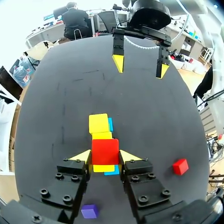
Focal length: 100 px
Input: For a two-finger grasp, how wide is the red cube at pixel (105, 151)?
Output: 1.2 in.
Input: Checking: how far is the red cube at pixel (105, 151) from my camera right now?
Output: 4.1 in.
